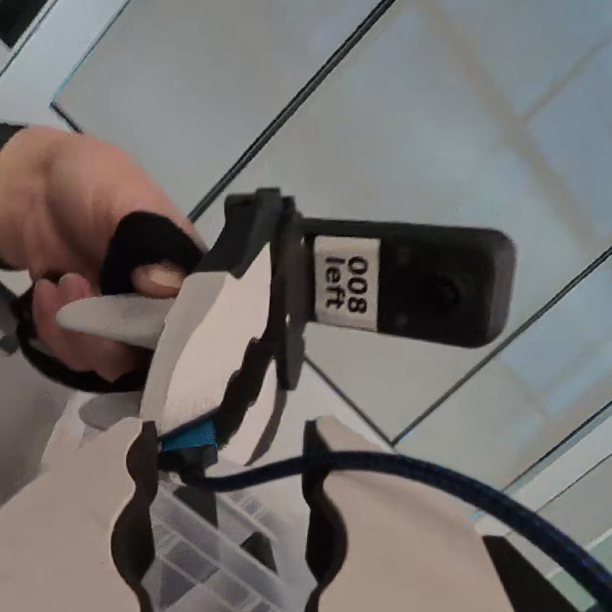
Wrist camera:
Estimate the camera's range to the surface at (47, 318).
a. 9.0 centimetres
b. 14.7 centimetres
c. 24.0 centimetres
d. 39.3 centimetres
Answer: c
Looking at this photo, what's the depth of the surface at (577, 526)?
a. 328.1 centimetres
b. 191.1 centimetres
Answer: a
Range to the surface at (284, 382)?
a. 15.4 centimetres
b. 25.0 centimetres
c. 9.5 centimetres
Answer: b
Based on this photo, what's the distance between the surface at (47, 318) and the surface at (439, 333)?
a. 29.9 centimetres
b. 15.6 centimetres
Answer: b
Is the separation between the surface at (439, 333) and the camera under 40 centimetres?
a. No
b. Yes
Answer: b
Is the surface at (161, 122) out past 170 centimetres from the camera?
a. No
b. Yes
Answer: b
